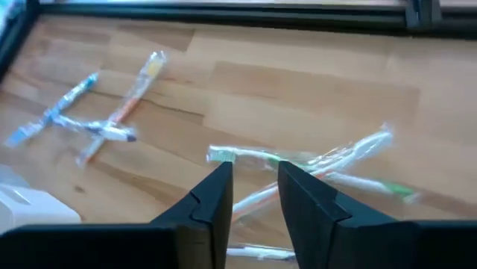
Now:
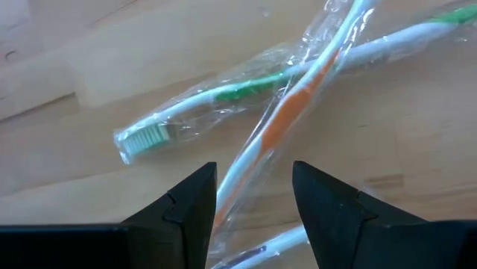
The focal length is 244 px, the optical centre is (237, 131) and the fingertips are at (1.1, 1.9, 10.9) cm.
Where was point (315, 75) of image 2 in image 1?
[317, 174]
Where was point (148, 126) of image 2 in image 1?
[228, 151]
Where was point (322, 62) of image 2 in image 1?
[323, 171]
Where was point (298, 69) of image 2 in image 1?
[311, 168]
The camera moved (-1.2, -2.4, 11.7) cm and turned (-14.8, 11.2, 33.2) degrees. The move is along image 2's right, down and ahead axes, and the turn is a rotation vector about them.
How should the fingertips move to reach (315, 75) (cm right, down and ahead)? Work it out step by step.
In image 1: (317, 174)
Lens distortion: small
With the camera's turn undone = (317, 174) rotated by (14.8, -11.2, -33.2) degrees = (262, 77)
Parallax in x = 262 - 315 = -53 px
Pixels from centre = 262 - 237 = 25 px
Depth = (focal length * move right - pixels from centre * move ahead) / parallax = (244 * (-1.2) - 25 * 11.7) / (-53) = (-292.8 - 292.5) / (-53) = -585.3 / (-53) = 11.0 cm
Right of the camera = (x - centre x) * depth / focal length = (315 - 237) * 11.0 / 244 = 3.5 cm
Down from the camera = (y - centre y) * depth / focal length = (75 - 131) * 11.0 / 244 = -2.5 cm
Offset = (right, down, depth) - fingertips = (3.5, -2.5, 11.0) - (1.1, 1.9, 10.9) = (2.4, -4.4, 0.1) cm
Between the fingers? no
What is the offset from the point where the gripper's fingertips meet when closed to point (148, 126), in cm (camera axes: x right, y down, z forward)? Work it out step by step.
In image 1: (228, 151)
Lens distortion: small
With the camera's turn undone = (228, 151) rotated by (14.8, -11.2, -33.2) degrees = (176, 106)
Parallax in x = 176 - 148 = 28 px
Pixels from centre = 176 - 237 = -61 px
Depth = (focal length * move right - pixels from centre * move ahead) / parallax = (244 * (-1.2) - (-61) * 11.7) / 28 = (-292.8 - (-713.7)) / 28 = 420.9 / 28 = 15.0 cm
Right of the camera = (x - centre x) * depth / focal length = (148 - 237) * 15.0 / 244 = -5.5 cm
Down from the camera = (y - centre y) * depth / focal length = (126 - 131) * 15.0 / 244 = -0.3 cm
Offset = (right, down, depth) - fingertips = (-5.5, -0.3, 15.0) - (1.1, 1.9, 10.9) = (-6.6, -2.2, 4.1) cm
Between the fingers? no
